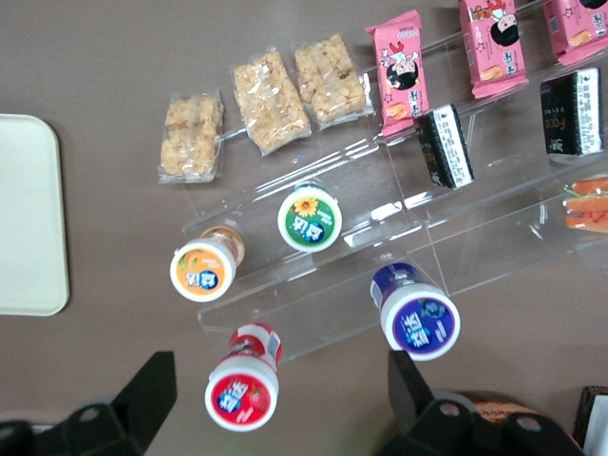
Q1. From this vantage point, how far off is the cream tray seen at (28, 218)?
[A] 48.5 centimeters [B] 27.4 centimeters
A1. A

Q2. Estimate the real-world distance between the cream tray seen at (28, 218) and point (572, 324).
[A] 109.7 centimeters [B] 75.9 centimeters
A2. B

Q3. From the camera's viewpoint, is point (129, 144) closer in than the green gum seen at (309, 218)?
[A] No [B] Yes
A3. A

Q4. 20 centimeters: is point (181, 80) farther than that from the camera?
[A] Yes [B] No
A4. A

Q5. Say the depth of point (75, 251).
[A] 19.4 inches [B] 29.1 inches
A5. A

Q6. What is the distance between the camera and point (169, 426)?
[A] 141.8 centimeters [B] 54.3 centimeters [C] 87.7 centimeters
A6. B

